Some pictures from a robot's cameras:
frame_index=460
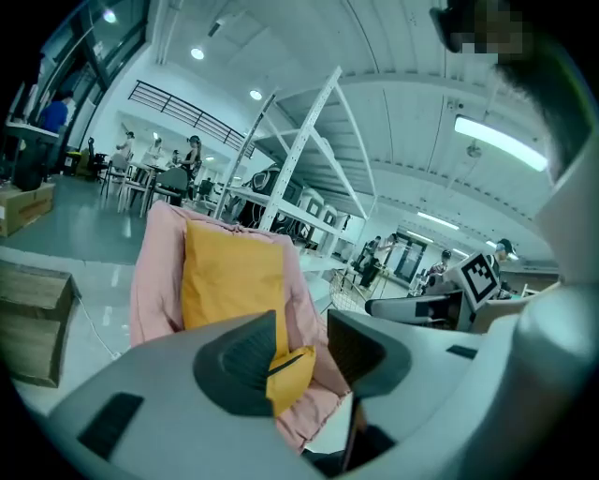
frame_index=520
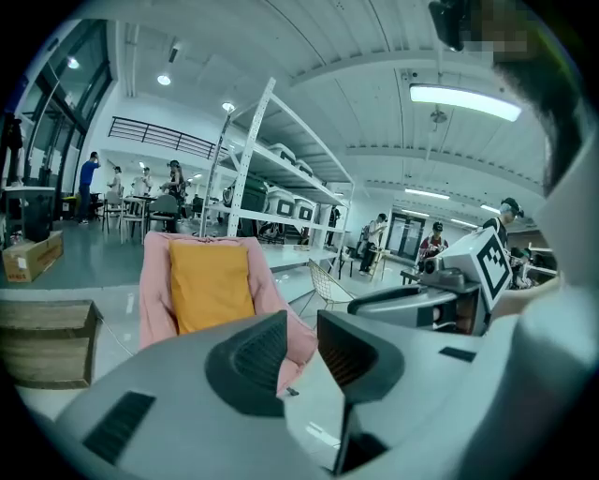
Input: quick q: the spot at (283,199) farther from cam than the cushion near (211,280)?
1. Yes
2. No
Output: 1
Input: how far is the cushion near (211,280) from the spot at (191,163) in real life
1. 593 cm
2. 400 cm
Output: 1
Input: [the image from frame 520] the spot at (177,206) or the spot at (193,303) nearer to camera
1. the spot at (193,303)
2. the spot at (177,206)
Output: 1
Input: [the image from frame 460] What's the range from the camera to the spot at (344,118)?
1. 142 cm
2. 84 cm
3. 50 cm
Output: 2
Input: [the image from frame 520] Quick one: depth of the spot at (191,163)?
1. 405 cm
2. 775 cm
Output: 1
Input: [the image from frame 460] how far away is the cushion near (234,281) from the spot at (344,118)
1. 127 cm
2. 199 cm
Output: 1
